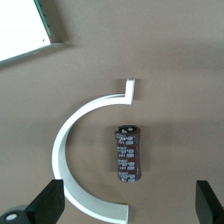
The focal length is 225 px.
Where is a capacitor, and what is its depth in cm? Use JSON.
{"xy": [129, 153], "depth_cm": 25.2}
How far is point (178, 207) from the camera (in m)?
0.308
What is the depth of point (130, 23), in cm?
24.0
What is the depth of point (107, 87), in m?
0.259
